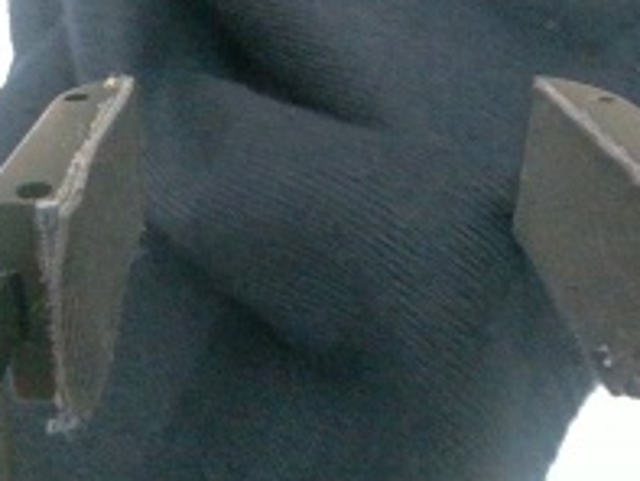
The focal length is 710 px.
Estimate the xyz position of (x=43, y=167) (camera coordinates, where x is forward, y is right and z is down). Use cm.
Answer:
(8.6, -3.4, -0.9)

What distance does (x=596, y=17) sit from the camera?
153 mm

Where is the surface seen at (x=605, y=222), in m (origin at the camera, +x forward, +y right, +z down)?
(0.095, 0.038, -0.002)

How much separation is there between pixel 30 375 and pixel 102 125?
0.035m

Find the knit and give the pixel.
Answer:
(329, 212)

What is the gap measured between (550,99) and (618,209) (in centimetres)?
2.4

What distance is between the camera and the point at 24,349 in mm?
83

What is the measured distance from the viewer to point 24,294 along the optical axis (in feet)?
0.266

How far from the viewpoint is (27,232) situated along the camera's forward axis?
78 mm

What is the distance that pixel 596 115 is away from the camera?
101mm

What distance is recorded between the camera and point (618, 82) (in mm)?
151

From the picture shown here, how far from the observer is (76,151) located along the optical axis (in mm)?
90

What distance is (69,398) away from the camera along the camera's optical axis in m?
0.086
